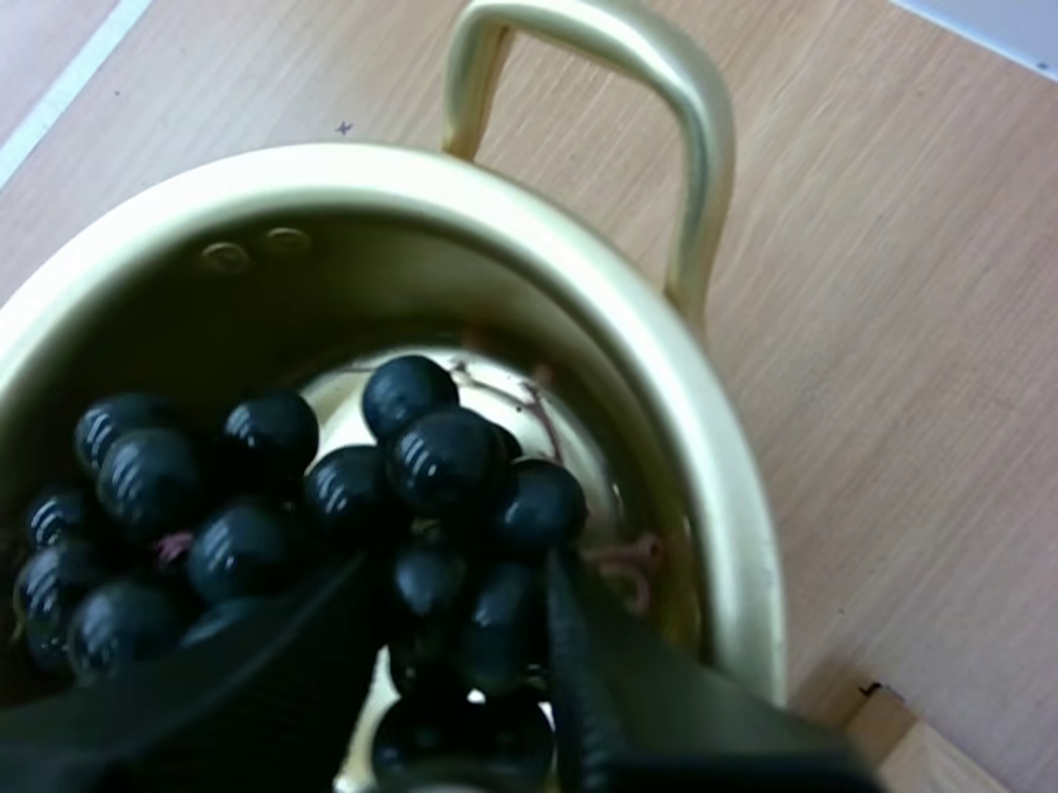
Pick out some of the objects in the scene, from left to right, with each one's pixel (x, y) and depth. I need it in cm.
1. gold metal pot: [313, 266]; 14.0 cm
2. wooden block: [906, 752]; 12.4 cm

